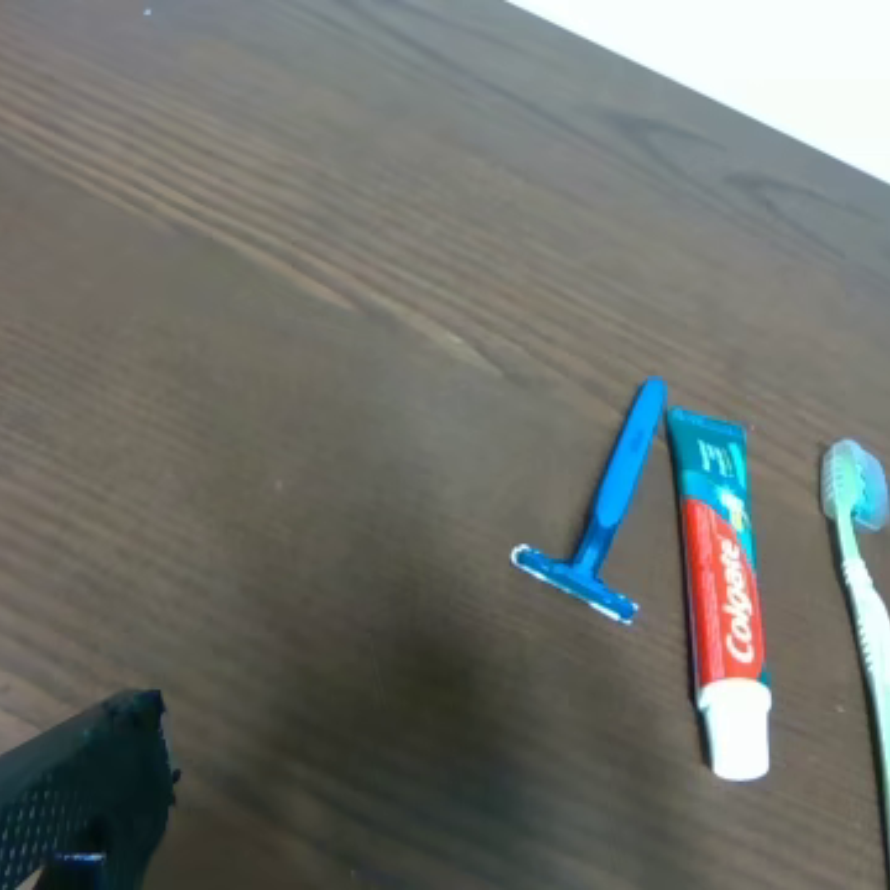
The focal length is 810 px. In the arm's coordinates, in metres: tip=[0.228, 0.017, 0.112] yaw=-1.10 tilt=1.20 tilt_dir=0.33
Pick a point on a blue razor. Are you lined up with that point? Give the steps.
Blue razor: at (569, 577)
Going straight down, the gripper lands: below the picture
Error right in the picture ≈ 0.056 m
Error up in the picture ≈ 0.103 m
Picture right, in the arm's axes = (cos(yaw), sin(yaw)) = (cos(-1.10), sin(-1.10)) = (0.454, -0.891)
Picture up, in the arm's axes = (-sin(yaw), cos(yaw)) = (0.891, 0.454)
Move = error right × picture right + error up × picture up = 0.056 × (0.454, -0.891) + 0.103 × (0.891, 0.454) = (0.117, -0.003) m
Goal = tip + move = (0.228, 0.017) + (0.117, -0.003) = (0.345, 0.014) m
Length of the move = √(0.117² + (-0.003)²) = 0.117 m
Lined up (within 0.02 m)? 0.117 ≥ 0.02, so no
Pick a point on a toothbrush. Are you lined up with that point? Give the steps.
Toothbrush: at (856, 498)
Going straight down, the gripper lands: below the picture
Error right in the picture ≈ 0.177 m
Error up in the picture ≈ 0.161 m
Picture right, in the arm's axes = (cos(yaw), sin(yaw)) = (cos(-1.10), sin(-1.10)) = (0.454, -0.891)
Picture up, in the arm's axes = (-sin(yaw), cos(yaw)) = (0.891, 0.454)
Move = error right × picture right + error up × picture up = 0.177 × (0.454, -0.891) + 0.161 × (0.891, 0.454) = (0.224, -0.085) m
Goal = tip + move = (0.228, 0.017) + (0.224, -0.085) = (0.452, -0.068) m
Length of the move = √(0.224² + (-0.085)²) = 0.240 m
Lined up (within 0.02 m)? 0.240 ≥ 0.02, so no
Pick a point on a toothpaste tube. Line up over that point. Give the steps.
Toothpaste tube: at (708, 441)
Going straight down, the gripper lands: below the picture
Error right in the picture ≈ 0.114 m
Error up in the picture ≈ 0.175 m
Picture right, in the arm's axes = (cos(yaw), sin(yaw)) = (cos(-1.10), sin(-1.10)) = (0.454, -0.891)
Picture up, in the arm's axes = (-sin(yaw), cos(yaw)) = (0.891, 0.454)
Move = error right × picture right + error up × picture up = 0.114 × (0.454, -0.891) + 0.175 × (0.891, 0.454) = (0.208, -0.022) m
Goal = tip + move = (0.228, 0.017) + (0.208, -0.022) = (0.436, -0.005) m
Length of the move = √(0.208² + (-0.022)²) = 0.209 m
Lined up already (within 0.02 m)? 0.209 ≥ 0.02, so no
